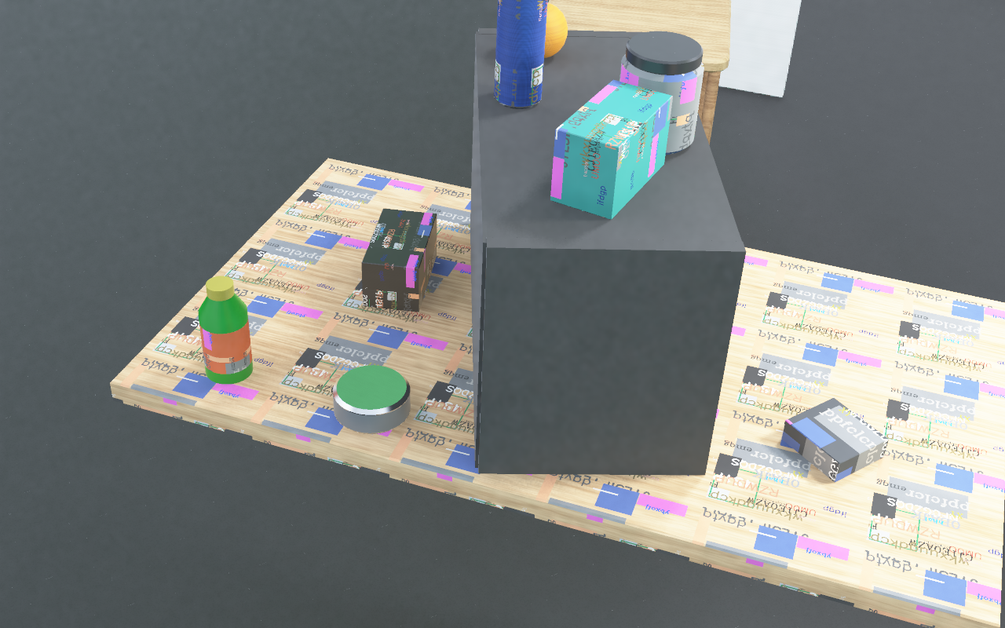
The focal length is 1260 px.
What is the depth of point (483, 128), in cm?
135.1
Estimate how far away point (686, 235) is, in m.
1.19
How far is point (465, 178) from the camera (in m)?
3.25
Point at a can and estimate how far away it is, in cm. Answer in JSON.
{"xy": [371, 399], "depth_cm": 136.6}
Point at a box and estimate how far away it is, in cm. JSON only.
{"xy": [834, 439], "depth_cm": 135.4}
